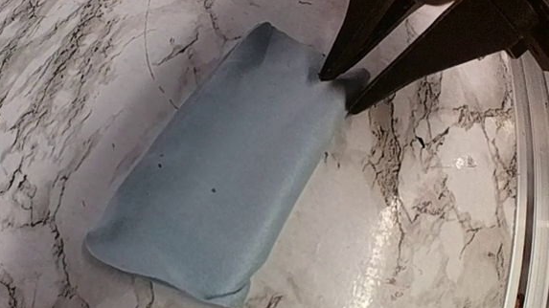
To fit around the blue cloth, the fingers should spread 0.064 m.
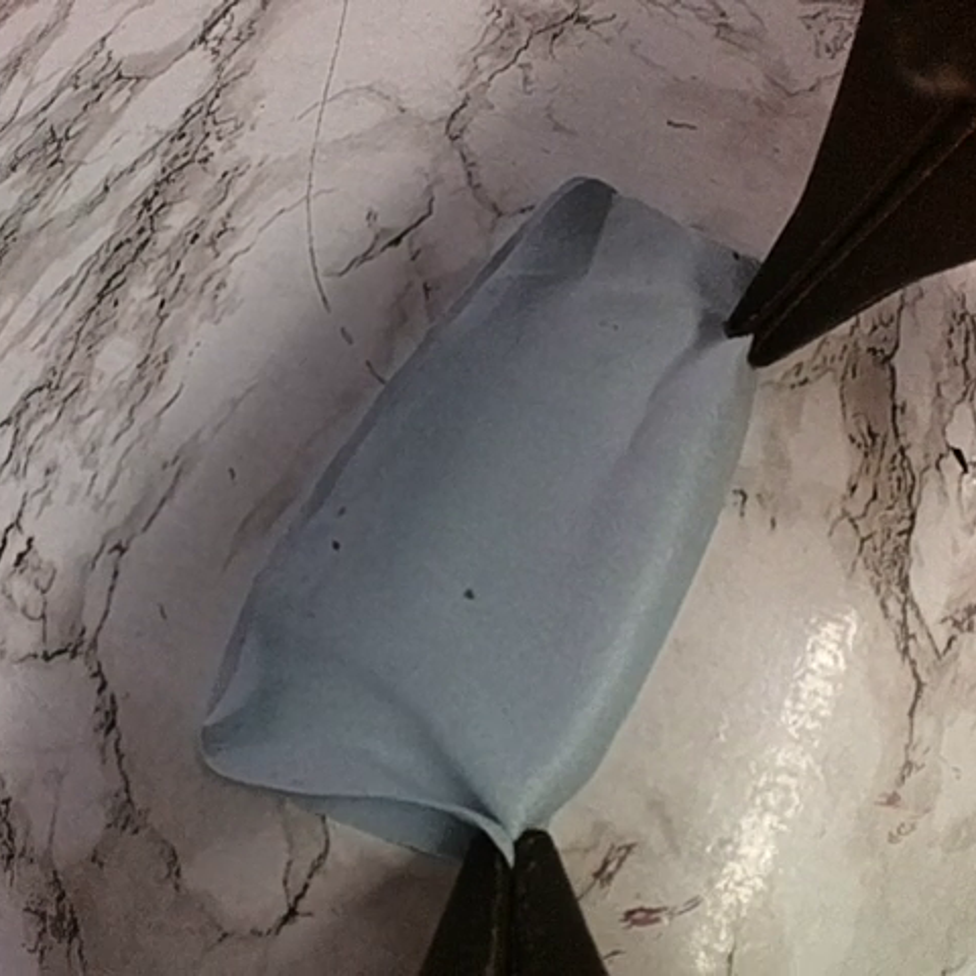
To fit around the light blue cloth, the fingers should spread 0.064 m.
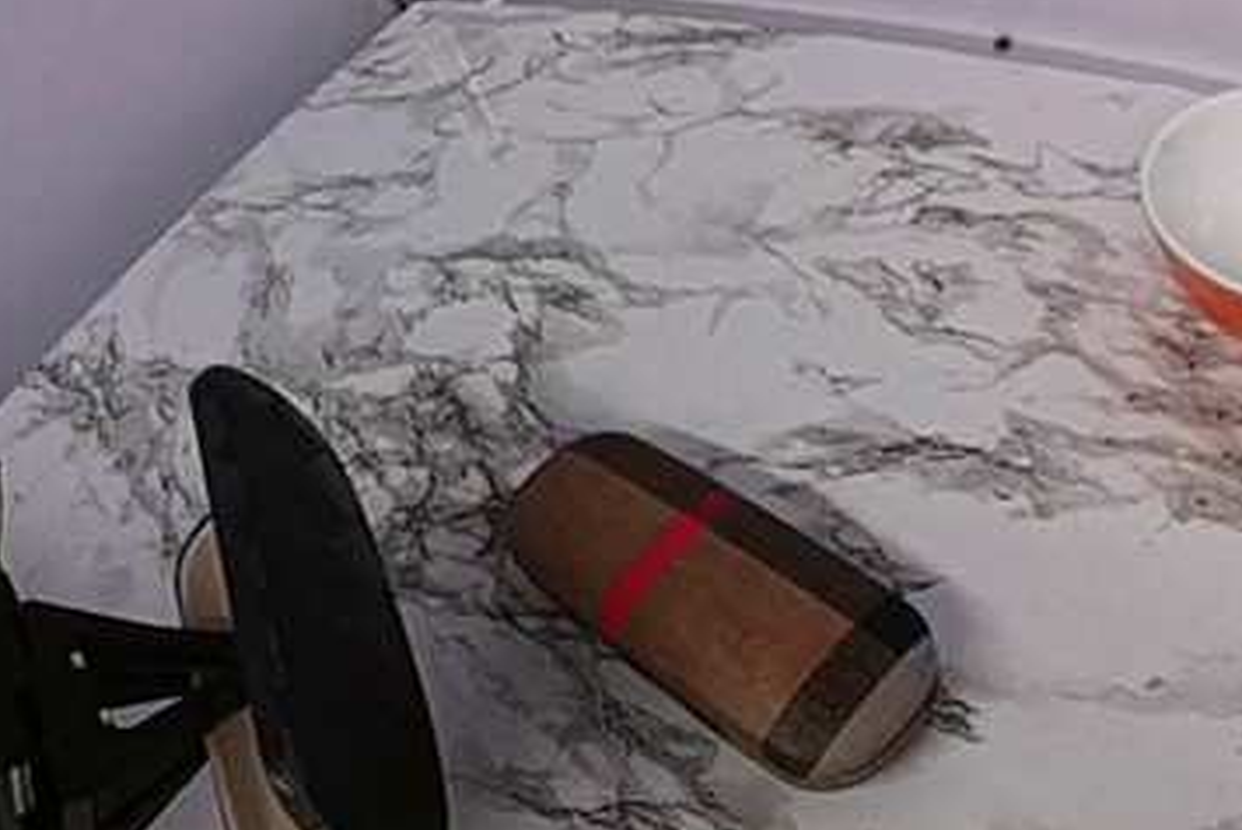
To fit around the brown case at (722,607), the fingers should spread 0.061 m.
